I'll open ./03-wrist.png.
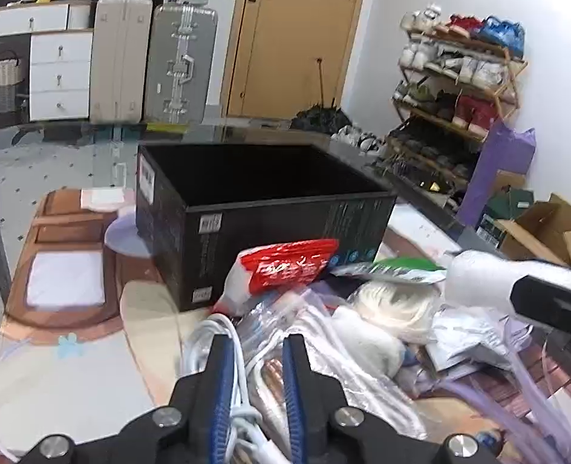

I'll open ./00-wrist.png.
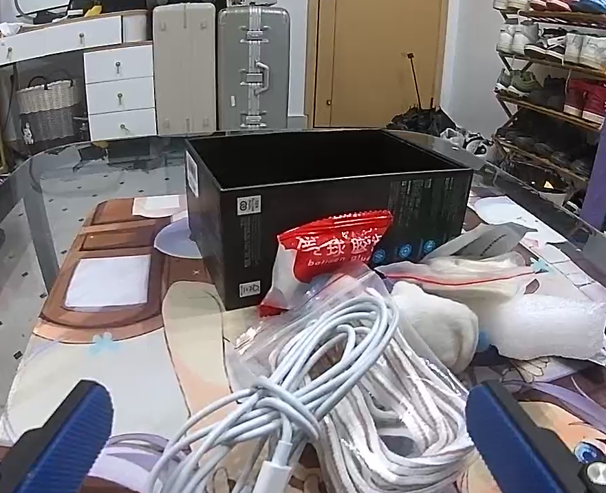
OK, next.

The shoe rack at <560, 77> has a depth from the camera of 1.52 m.
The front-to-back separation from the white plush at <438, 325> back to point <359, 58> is 2.28 m.
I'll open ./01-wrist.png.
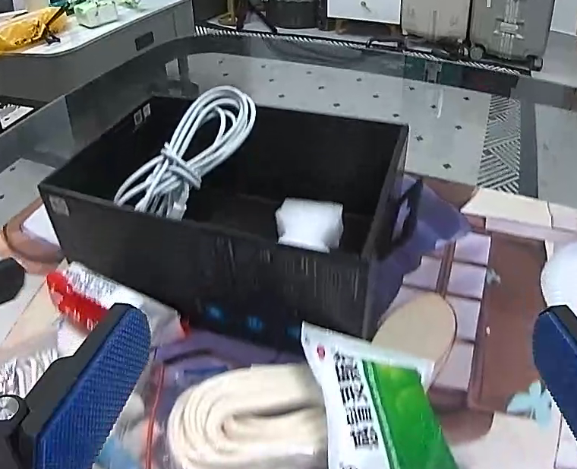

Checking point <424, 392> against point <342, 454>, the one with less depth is point <342, 454>.
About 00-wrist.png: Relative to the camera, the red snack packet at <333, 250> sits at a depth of 0.21 m.
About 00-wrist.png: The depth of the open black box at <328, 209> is 0.23 m.
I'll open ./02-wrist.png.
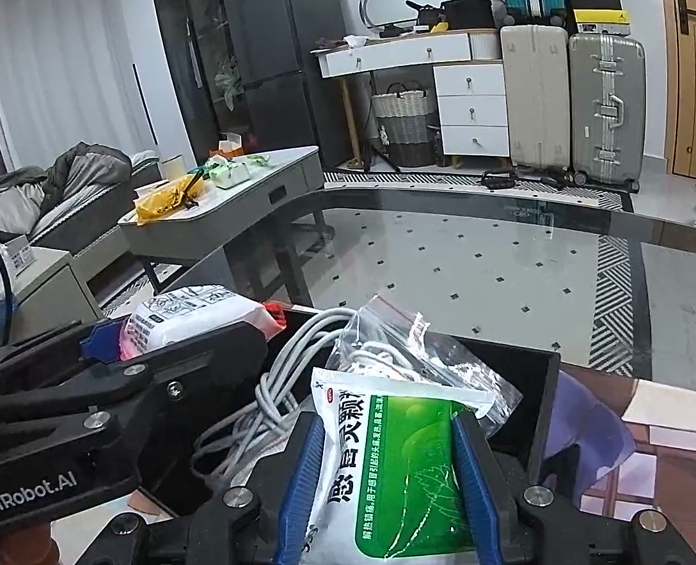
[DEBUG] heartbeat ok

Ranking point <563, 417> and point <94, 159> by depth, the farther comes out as point <94, 159>.
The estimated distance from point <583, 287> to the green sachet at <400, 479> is 0.29 m.
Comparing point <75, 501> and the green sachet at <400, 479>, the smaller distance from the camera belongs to point <75, 501>.
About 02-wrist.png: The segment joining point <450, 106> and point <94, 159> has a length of 1.74 m.
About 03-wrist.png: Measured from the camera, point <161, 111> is 1.88 m away.
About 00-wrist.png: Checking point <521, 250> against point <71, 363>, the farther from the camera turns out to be point <521, 250>.
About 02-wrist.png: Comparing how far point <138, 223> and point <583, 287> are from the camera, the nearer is point <583, 287>.
